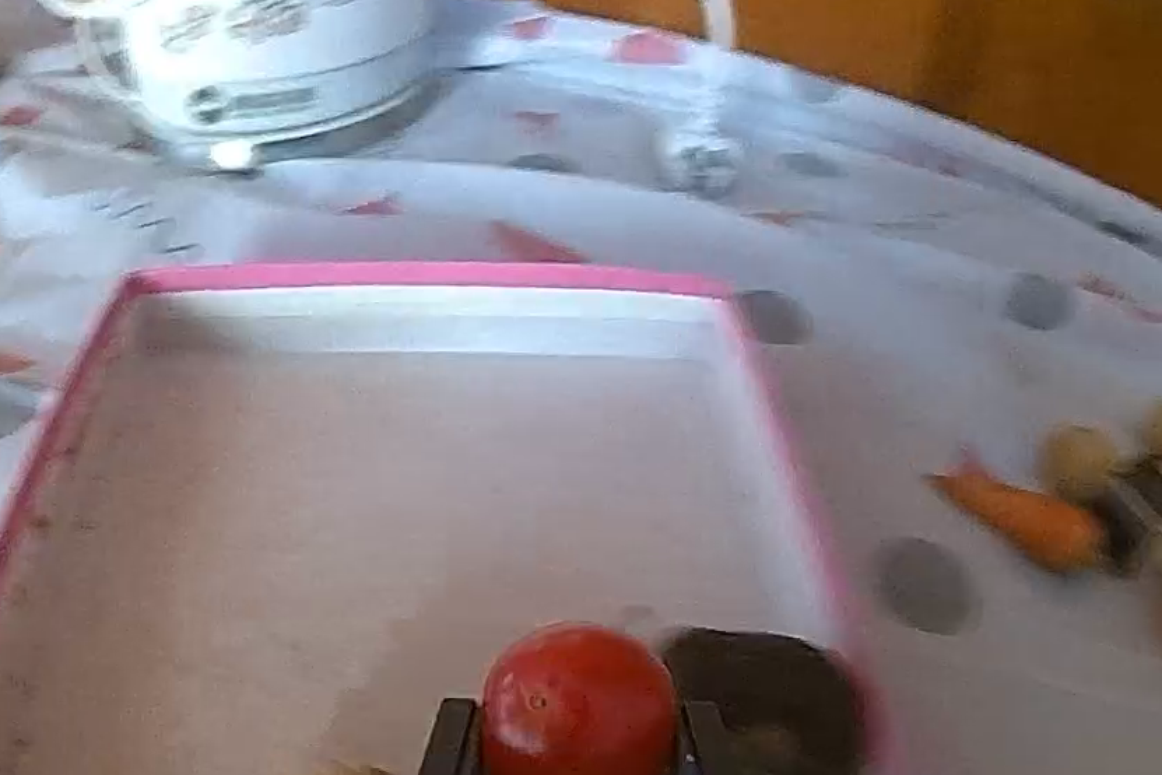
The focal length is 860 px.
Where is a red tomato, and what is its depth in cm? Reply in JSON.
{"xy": [576, 707], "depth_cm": 10.9}
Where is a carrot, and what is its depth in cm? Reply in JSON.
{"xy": [1050, 529], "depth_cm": 22.8}
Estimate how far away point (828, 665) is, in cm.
16.2
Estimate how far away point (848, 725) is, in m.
0.15
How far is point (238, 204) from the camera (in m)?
0.29
